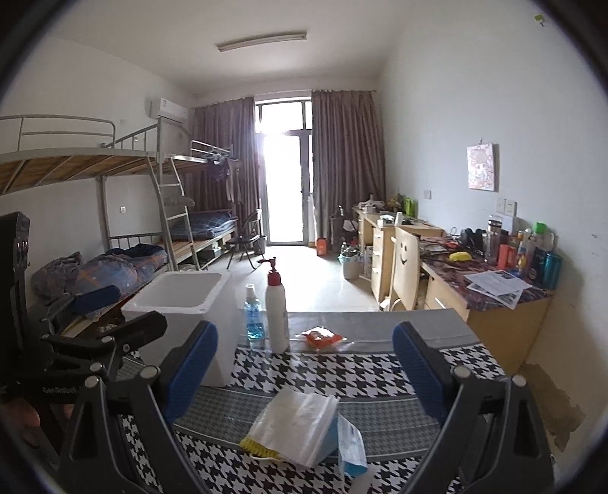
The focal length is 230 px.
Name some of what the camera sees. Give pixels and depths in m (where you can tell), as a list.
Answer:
- white foam box (182,300): 0.461 m
- blue-white packet (352,447): 0.211 m
- white pump bottle (276,308): 0.424 m
- clear plastic bag (300,426)
- red snack packet (323,338): 0.460 m
- yellow sponge (257,448): 0.229 m

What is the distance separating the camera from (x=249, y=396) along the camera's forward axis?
339mm

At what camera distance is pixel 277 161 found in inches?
148.34

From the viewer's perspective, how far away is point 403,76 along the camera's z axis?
1989mm

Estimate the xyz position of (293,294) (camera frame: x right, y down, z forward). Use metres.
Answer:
(-0.117, 0.365, 2.394)

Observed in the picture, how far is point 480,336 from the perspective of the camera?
23.52 inches

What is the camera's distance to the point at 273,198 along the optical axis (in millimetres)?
3958

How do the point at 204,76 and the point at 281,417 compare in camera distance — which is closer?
the point at 281,417

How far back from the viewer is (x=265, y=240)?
11.984 ft

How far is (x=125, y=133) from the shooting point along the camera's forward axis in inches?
79.76

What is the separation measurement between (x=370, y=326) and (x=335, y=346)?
0.12 m

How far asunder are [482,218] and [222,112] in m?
4.13

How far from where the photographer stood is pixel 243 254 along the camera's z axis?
364.1 cm

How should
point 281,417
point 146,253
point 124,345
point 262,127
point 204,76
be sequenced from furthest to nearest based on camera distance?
point 262,127 → point 204,76 → point 146,253 → point 281,417 → point 124,345

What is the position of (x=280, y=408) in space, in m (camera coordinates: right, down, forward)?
(-0.036, 0.221, 0.293)

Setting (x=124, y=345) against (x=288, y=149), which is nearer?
(x=124, y=345)

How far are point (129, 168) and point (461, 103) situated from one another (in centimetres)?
312.7

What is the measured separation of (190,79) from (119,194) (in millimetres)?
2292
